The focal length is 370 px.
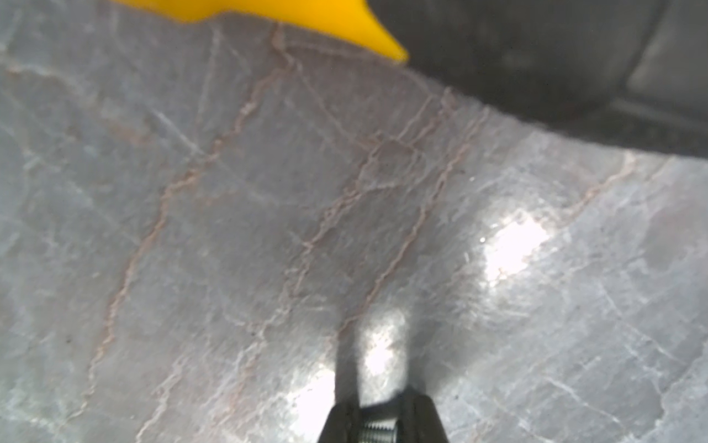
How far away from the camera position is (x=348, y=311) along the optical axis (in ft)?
0.288

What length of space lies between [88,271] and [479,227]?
88 millimetres

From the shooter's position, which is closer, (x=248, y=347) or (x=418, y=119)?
(x=418, y=119)

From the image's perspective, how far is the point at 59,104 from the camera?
7.5cm

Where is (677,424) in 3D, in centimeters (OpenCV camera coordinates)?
(8.8, 5.1, 9.4)

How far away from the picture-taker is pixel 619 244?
0.076m

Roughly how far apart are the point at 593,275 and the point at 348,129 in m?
0.062

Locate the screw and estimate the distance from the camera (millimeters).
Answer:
(378, 438), 100 millimeters

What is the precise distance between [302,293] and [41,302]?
2.43 inches

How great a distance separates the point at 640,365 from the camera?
88 millimetres

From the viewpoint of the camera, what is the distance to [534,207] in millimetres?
74

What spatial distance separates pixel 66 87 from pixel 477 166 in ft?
0.259

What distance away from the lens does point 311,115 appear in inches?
2.81

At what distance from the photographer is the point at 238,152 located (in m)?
0.075

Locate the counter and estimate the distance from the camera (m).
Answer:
(89, 301), 0.092 m

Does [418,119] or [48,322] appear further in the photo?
[48,322]

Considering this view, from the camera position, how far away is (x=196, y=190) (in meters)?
0.079

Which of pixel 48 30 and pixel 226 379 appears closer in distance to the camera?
pixel 48 30

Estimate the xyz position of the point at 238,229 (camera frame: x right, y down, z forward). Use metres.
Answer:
(-0.024, 0.002, 0.082)
